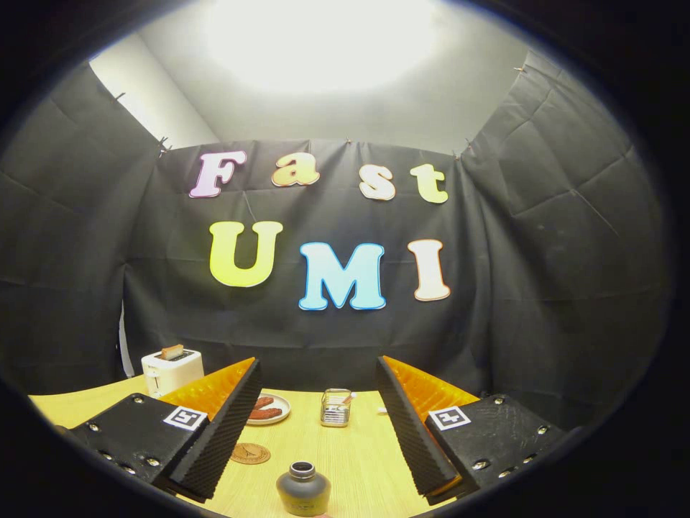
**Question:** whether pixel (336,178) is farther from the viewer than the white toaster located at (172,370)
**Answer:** Yes

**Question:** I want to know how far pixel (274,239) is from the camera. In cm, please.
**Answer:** Roughly 89.1 centimeters

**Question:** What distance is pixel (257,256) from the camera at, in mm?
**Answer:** Roughly 863 millimeters

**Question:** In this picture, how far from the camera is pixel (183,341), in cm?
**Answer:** Roughly 74.0 centimeters

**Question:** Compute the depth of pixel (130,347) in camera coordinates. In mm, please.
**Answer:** Roughly 692 millimeters

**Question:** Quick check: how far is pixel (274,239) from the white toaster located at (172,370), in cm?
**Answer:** Roughly 65.5 centimeters

